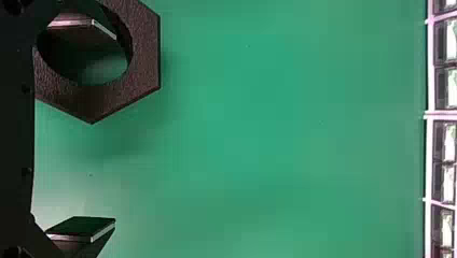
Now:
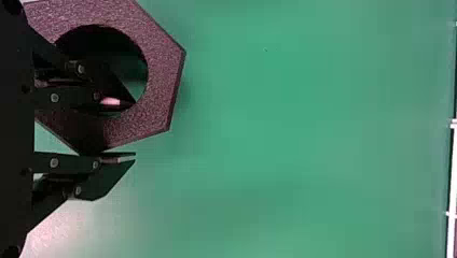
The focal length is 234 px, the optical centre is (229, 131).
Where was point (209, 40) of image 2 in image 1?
[191, 36]
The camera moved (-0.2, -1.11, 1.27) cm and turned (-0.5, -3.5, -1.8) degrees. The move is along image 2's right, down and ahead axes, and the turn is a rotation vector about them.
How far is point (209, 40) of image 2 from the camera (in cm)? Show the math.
Match in image 1: (191, 36)
Lens distortion: small
With the camera's turn undone = (191, 36) rotated by (0.5, 3.5, 1.8) degrees = (208, 33)
Parallax in y = 33 - 40 = -7 px, too small to triangulate
Depth by eye ≈ 21.2 cm
